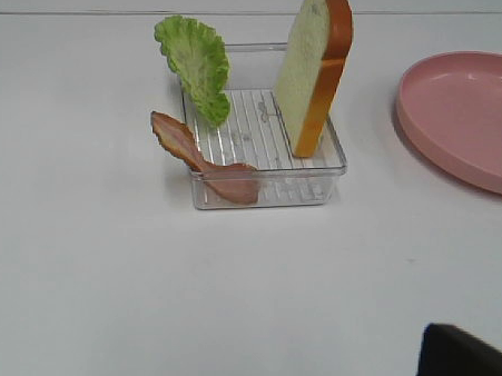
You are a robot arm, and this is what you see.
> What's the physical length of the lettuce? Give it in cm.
10.3
